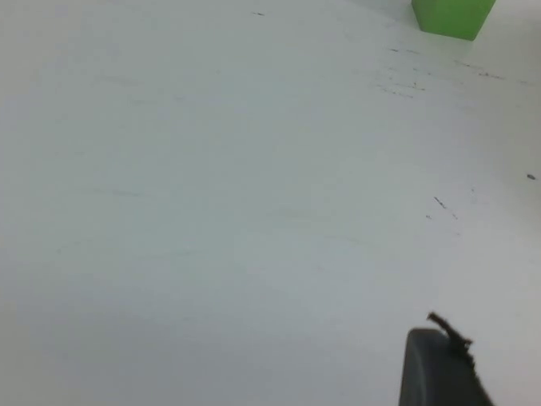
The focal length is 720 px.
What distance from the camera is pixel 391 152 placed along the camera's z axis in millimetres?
334

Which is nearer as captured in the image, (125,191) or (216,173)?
(125,191)

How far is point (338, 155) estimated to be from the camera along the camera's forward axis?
0.322 meters

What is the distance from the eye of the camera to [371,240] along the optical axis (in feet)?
0.945

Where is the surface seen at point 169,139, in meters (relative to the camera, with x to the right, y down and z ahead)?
(-0.043, -0.027, 0.301)

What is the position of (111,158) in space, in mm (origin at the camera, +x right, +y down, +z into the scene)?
(-63, -18, 284)

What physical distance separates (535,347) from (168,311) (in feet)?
0.444

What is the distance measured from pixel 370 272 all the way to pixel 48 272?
0.118 meters

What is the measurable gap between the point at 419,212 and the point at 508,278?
44 mm

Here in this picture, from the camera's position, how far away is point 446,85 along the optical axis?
390 millimetres

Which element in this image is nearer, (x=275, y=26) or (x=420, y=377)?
(x=420, y=377)

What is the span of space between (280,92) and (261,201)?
0.079m

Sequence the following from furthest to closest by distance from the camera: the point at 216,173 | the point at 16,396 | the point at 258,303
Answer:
the point at 216,173, the point at 258,303, the point at 16,396

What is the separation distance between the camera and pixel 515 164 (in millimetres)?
354

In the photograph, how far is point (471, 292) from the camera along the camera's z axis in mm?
281

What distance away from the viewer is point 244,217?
0.913ft

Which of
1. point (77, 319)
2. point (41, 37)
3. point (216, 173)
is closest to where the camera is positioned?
point (77, 319)

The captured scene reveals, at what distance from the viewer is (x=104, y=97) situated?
310 millimetres

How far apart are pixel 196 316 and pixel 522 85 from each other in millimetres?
262

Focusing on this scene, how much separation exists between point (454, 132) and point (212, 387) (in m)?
0.198

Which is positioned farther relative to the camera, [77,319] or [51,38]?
[51,38]

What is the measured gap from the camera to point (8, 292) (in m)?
0.227

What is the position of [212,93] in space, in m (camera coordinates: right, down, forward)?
(-0.027, -0.051, 0.333)
